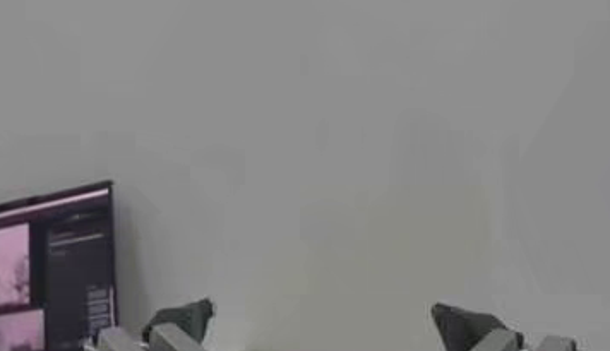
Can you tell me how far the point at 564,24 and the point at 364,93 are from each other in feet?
0.827

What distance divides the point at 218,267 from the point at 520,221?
0.402m

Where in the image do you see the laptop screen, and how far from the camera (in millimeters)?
[23,278], 838 millimeters

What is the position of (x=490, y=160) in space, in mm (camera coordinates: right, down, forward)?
(226, -19, 684)

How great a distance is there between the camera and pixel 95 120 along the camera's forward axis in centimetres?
86.2

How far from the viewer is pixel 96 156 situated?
858 millimetres

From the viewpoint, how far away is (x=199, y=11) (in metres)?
0.819

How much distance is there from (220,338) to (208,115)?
313mm

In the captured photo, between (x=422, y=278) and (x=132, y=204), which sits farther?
(x=132, y=204)

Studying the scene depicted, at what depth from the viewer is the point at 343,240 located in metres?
0.736

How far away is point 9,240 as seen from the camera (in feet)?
2.810

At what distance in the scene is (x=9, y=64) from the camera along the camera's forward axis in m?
0.919

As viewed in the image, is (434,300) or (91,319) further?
(91,319)

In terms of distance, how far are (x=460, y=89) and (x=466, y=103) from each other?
0.019 meters

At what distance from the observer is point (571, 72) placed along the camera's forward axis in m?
0.660

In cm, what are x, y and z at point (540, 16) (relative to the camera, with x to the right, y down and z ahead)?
(28.3, -19.1, 67.5)

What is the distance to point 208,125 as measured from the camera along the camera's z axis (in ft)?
2.637
